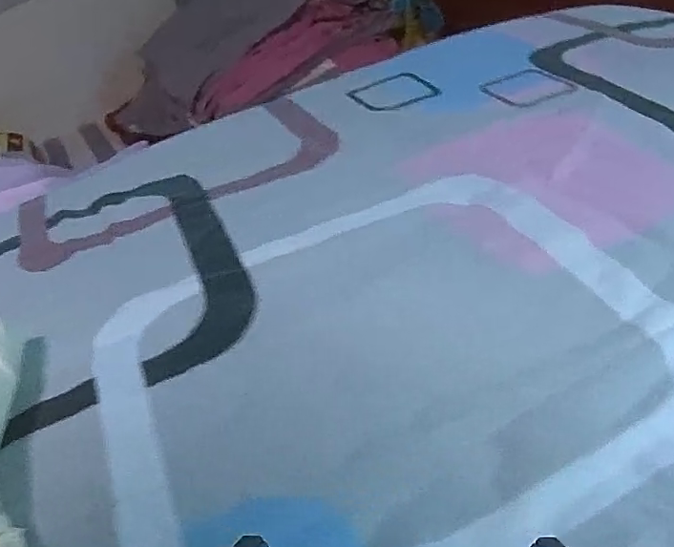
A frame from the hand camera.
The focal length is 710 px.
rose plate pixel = can't see any rose plate
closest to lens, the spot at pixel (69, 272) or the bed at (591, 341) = the bed at (591, 341)
